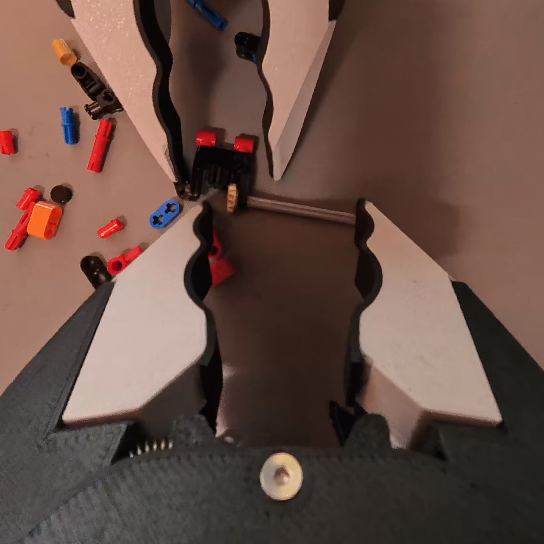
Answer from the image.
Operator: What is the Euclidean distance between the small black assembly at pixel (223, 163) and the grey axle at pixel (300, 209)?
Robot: 3.9cm
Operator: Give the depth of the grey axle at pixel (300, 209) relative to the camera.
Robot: 14.9cm
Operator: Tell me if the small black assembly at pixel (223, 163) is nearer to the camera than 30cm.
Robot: yes
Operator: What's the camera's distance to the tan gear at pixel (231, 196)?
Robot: 14.4cm
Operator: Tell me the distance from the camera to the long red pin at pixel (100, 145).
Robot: 14.9cm
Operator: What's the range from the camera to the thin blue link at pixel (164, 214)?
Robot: 15.1cm
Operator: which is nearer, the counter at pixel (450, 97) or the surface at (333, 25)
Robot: the surface at (333, 25)
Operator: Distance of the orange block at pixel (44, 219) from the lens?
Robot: 15.0cm
